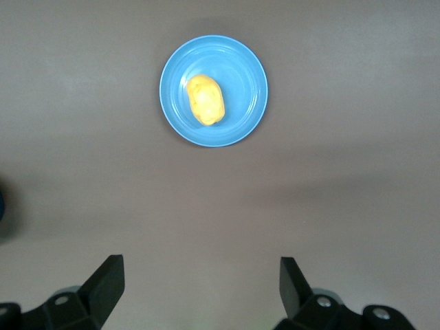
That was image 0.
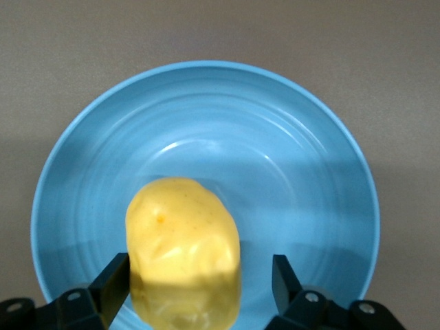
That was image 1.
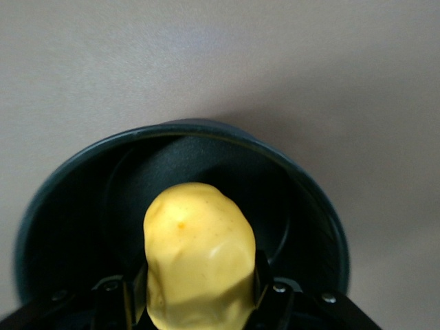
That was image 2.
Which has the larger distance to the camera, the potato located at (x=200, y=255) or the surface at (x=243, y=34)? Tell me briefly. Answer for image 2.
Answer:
I'd go with the surface at (x=243, y=34).
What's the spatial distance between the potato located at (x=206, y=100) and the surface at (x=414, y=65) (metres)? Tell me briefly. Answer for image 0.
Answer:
0.409 m
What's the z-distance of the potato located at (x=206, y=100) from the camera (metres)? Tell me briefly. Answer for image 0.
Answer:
Roughly 0.462 m.
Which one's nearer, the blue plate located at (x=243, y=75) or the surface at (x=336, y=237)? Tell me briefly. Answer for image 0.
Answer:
the blue plate located at (x=243, y=75)
